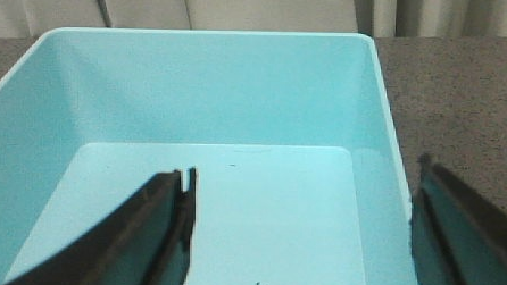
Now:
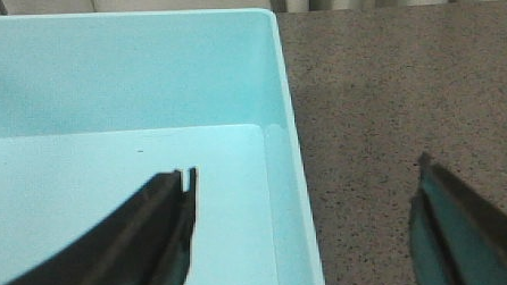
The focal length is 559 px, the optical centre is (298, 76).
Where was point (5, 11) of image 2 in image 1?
[109, 24]
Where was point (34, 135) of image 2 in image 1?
[134, 142]
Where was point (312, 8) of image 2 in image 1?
[398, 34]
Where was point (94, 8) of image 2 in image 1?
[191, 25]
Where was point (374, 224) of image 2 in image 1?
hidden
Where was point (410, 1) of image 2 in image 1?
[502, 32]
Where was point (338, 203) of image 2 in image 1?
hidden
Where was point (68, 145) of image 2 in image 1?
[165, 154]
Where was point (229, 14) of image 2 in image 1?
[328, 37]
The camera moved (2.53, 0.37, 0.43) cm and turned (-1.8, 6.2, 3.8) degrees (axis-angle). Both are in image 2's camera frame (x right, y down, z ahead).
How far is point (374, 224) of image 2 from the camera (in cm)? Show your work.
In image 1: hidden, so can't triangulate
Depth by eye: about 36.9 cm
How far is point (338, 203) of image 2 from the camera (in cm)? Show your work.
In image 1: hidden, so can't triangulate
Depth by eye: about 38.3 cm
